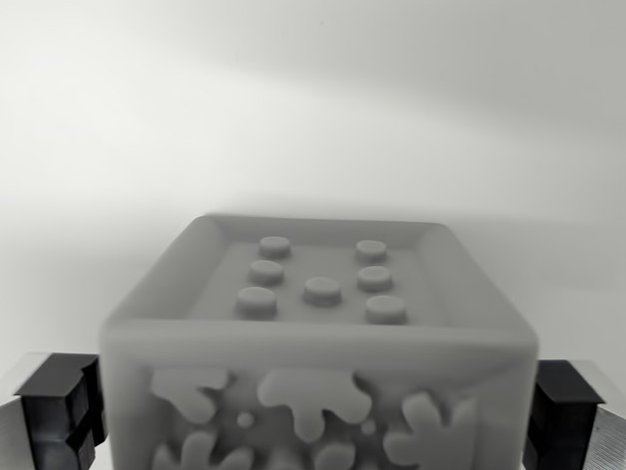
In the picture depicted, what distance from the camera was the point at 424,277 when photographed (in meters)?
0.089

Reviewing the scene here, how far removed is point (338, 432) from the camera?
6.8 cm

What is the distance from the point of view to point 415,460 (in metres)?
0.068

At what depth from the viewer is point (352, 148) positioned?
10.7 centimetres

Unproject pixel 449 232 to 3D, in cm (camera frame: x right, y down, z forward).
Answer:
(2.9, -0.1, 10.7)

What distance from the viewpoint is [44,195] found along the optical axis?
0.366ft

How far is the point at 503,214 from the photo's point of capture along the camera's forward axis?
11.0 centimetres

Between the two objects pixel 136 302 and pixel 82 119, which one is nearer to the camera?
pixel 136 302

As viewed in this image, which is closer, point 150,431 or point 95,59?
point 150,431

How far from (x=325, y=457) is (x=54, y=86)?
0.090 m

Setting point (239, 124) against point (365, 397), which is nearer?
point (365, 397)

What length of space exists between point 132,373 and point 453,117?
78 mm

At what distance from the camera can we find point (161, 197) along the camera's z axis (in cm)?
11.1

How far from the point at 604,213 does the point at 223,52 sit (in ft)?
0.289

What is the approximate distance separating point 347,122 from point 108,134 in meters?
0.050

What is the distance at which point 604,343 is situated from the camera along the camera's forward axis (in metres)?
0.118

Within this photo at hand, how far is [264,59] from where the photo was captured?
0.103m

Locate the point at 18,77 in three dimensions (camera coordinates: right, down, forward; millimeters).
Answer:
(-60, -32, 105)

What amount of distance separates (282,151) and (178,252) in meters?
0.032

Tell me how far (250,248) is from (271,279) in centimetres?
1.7

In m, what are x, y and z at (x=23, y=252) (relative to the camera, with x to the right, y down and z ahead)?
(-0.065, 0.004, 0.115)
